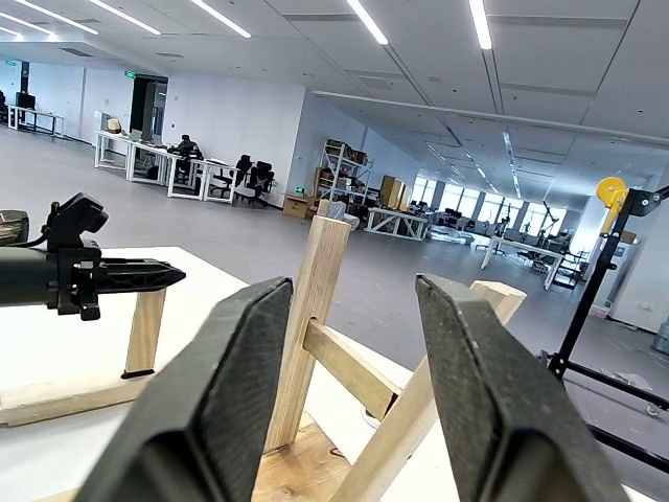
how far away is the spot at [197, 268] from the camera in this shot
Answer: 72.9 centimetres from the camera.
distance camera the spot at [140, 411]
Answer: I'd estimate 5.3 centimetres.
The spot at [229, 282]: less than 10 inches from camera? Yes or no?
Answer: no
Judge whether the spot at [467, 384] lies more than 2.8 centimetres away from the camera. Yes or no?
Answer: yes
